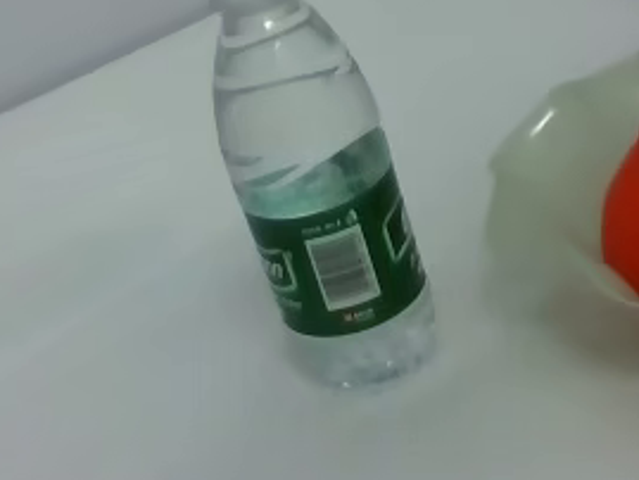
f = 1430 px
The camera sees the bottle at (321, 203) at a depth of fifty-one centimetres.
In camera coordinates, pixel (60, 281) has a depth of seventy-two centimetres.
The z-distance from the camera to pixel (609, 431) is fifty centimetres.
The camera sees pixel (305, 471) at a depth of fifty-three centimetres.
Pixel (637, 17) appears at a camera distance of seventy-nine centimetres.
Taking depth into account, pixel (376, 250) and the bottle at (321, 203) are three centimetres apart.
